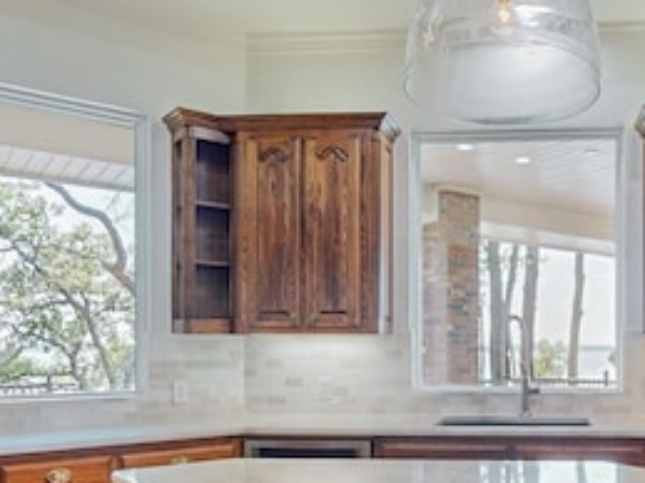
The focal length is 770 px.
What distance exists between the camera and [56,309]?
12.6 feet

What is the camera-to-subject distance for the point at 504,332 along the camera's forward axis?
3.97 meters

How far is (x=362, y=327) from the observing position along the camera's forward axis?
3789 millimetres

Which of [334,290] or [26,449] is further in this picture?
[334,290]

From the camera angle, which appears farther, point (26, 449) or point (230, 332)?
point (230, 332)

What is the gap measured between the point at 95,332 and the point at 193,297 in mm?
494

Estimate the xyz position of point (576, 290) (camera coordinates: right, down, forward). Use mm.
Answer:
(1356, 256, 3928)

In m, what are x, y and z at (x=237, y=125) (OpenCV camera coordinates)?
(-0.40, -0.56, 4.07)

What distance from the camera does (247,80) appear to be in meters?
4.47

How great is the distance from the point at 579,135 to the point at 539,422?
1522 mm

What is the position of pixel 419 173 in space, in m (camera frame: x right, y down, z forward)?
(0.54, -0.36, 4.19)

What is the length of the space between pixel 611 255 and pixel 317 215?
5.08 ft

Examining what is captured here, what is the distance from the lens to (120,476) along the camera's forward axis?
2.10 m

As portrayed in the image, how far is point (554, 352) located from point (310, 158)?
1.61 m

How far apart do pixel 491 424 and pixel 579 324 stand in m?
0.76

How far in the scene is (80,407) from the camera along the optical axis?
12.3 feet

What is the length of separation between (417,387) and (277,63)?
6.31ft

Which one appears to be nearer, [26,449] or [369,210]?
[26,449]

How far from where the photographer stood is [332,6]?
156 inches

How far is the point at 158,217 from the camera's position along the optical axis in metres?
4.12

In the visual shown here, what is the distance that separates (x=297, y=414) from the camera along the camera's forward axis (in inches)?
161
